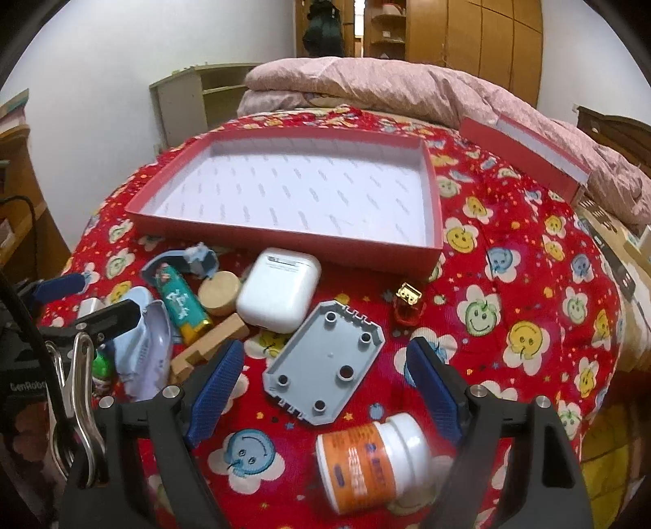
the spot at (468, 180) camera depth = 25.4 cm.
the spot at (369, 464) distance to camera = 7.3 cm.
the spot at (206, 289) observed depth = 15.5 cm.
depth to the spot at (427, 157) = 22.3 cm.
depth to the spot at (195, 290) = 16.5 cm.
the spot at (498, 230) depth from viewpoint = 18.9 cm.
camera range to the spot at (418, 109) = 61.4 cm.
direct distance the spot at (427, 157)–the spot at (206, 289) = 23.7 cm.
